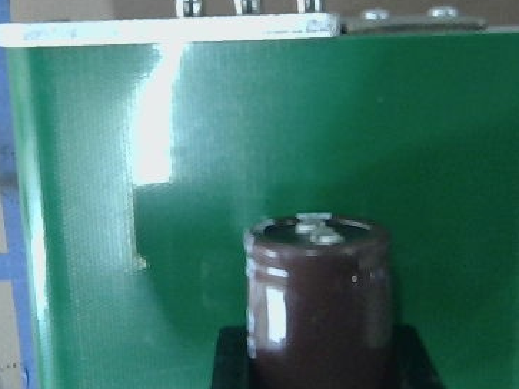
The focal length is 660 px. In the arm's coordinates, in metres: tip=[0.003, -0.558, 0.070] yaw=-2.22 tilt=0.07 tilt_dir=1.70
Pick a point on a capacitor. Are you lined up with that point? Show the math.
Capacitor: at (316, 333)
Where the gripper would land: (315, 367)
Error right in the image: about -0.001 m
Error up in the image: about 0.022 m
Image right, in the arm's axes = (cos(yaw), sin(yaw)) = (cos(-2.22), sin(-2.22)) = (-0.605, -0.797)
Image up, in the arm's axes = (-sin(yaw), cos(yaw)) = (0.797, -0.605)
Move = error right * image right + error up * image up = -0.001 * (-0.605, -0.797) + 0.022 * (0.797, -0.605) = (0.018, -0.013) m
Target = tip + move = (0.003, -0.558) + (0.018, -0.013) = (0.021, -0.571) m
Distance to move = sqrt(0.018^2 + (-0.013)^2) = 0.022 m
Lined up (within 0.02 m)? 0.022 >= 0.02, so no
